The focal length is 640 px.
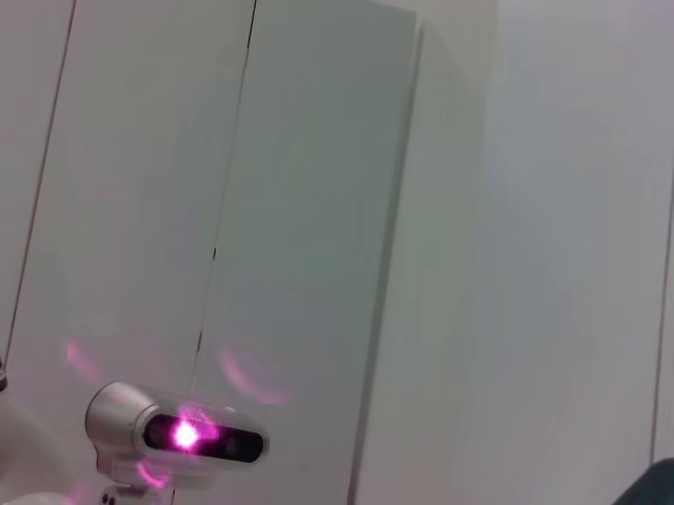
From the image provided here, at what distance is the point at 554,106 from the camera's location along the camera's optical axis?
0.849m

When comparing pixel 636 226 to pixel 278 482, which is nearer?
pixel 636 226

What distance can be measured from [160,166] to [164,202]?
7.7 cm

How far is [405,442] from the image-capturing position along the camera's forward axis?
1160mm

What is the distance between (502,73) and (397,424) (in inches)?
25.98

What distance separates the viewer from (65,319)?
1326mm

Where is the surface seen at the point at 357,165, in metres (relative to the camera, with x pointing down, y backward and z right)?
(-0.202, -1.427, 0.030)

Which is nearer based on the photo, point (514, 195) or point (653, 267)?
point (653, 267)

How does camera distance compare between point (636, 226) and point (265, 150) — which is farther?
point (265, 150)

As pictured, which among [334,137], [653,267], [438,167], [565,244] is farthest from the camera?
[334,137]

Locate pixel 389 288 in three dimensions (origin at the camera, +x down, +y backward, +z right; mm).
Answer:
(73, -1387, 98)

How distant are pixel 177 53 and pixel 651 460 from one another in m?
1.187

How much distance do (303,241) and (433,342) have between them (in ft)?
1.388

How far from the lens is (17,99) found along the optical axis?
132.1 cm

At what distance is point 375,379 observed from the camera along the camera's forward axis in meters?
1.379

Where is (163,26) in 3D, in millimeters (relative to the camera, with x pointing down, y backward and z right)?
(-490, -1375, -386)

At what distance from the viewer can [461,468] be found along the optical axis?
36.94 inches

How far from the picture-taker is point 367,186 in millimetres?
1428

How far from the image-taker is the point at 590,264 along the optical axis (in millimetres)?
732

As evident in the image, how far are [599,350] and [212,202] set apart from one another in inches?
35.76

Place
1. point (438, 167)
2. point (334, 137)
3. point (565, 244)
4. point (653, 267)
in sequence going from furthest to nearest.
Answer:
1. point (334, 137)
2. point (438, 167)
3. point (565, 244)
4. point (653, 267)

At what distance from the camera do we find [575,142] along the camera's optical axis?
0.794m

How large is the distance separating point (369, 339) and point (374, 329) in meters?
0.024
